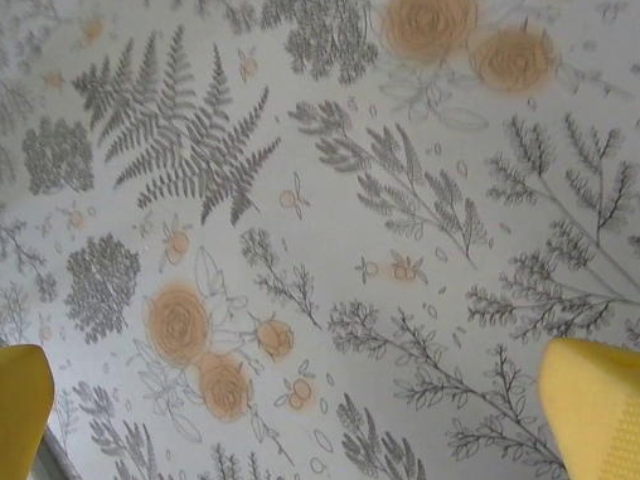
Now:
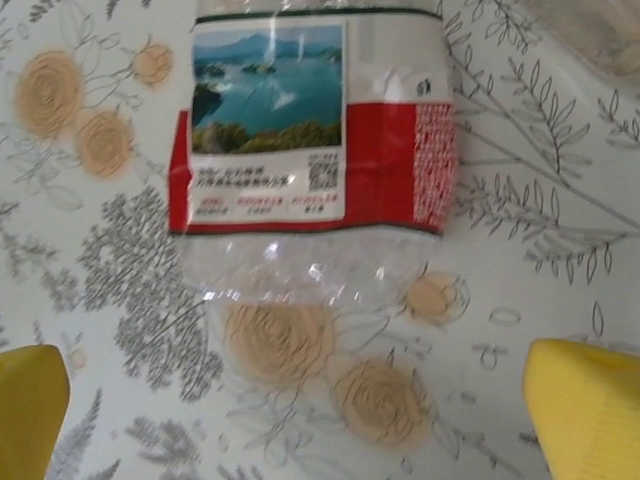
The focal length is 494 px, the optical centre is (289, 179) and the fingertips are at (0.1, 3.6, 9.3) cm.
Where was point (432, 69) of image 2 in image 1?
out of view
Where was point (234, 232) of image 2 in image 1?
out of view
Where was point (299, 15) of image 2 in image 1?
out of view
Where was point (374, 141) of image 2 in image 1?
out of view
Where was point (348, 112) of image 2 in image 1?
out of view
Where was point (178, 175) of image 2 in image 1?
out of view
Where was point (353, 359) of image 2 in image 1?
[492, 30]
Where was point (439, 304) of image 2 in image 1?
out of view
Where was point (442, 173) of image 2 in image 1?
out of view
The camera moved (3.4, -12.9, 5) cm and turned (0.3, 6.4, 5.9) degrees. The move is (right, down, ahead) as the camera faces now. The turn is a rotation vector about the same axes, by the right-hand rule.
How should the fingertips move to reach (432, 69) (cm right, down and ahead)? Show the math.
Same point in image 1: out of view, so can't triangulate
Estimated depth ≈ 13.4 cm
Right of the camera = (x - centre x) * depth / focal length = (432 - 289) * 13.4 / 494 = 3.9 cm
Down from the camera = (y - centre y) * depth / focal length = (69 - 179) * 13.4 / 494 = -3.0 cm
Offset = (right, down, depth) - fingertips = (3.9, -3.0, 13.4) - (0.1, 3.6, 9.3) = (3.8, -6.6, 4.1) cm
Between the fingers? no
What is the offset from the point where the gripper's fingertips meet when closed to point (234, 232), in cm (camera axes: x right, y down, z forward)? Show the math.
Same point in image 1: out of view, so can't triangulate
Estimated depth ≈ 14.7 cm
Right of the camera = (x - centre x) * depth / focal length = (234 - 289) * 14.7 / 494 = -1.6 cm
Down from the camera = (y - centre y) * depth / focal length = (232 - 179) * 14.7 / 494 = 1.6 cm
Offset = (right, down, depth) - fingertips = (-1.6, 1.6, 14.7) - (0.1, 3.6, 9.3) = (-1.7, -2.0, 5.4) cm
Between the fingers? no
